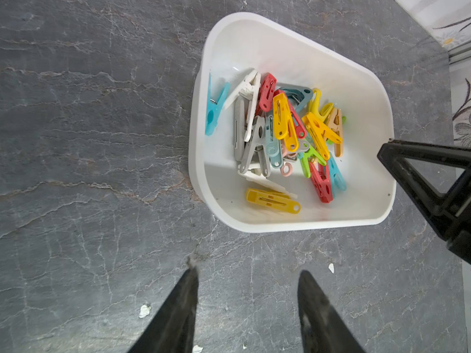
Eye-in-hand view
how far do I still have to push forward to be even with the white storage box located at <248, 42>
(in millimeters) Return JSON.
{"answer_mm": 167}
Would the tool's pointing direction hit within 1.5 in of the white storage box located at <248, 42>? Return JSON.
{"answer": false}
